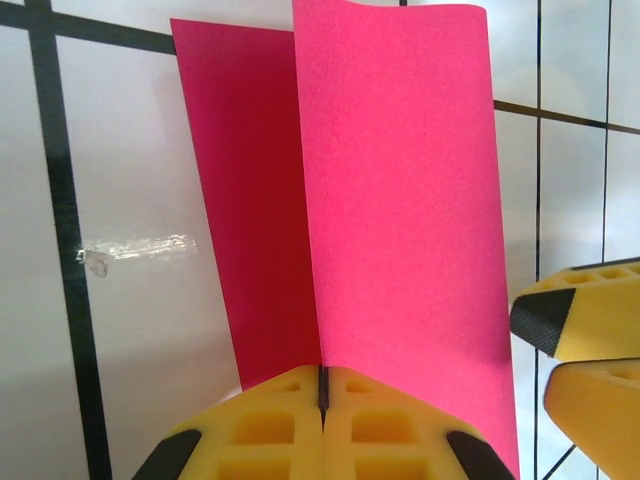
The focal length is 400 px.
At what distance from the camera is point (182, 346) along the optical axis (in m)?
0.09

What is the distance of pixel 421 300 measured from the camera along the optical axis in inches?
5.05

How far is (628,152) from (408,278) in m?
0.26

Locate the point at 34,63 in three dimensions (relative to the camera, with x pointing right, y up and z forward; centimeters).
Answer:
(-5.0, 3.2, 6.9)

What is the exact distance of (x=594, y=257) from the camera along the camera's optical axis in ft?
0.82

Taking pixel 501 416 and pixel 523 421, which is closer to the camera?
pixel 501 416

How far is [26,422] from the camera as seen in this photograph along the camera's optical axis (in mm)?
71

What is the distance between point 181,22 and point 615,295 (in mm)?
164

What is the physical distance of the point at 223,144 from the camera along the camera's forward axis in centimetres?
9.2

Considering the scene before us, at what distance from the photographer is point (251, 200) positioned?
97mm

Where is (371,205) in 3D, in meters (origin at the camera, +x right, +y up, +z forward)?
(0.016, 0.011, 0.117)

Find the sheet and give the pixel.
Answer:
(400, 200)

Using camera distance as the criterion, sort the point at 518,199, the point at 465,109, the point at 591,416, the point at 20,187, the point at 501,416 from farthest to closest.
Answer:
the point at 518,199, the point at 501,416, the point at 465,109, the point at 591,416, the point at 20,187

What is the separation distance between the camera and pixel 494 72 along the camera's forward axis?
16.4cm

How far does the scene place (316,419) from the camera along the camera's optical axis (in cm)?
6.8

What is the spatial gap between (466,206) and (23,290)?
0.12 meters

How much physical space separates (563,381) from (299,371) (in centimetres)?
6.9
